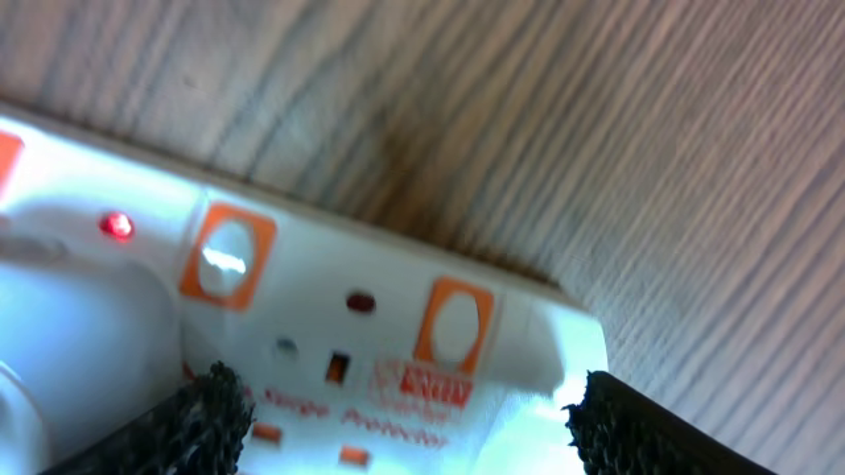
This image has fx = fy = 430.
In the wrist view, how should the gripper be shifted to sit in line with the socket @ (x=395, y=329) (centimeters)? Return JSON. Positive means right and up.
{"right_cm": -0.5, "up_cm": 0.9}
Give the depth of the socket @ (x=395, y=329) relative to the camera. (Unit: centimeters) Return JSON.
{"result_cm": 10.0}
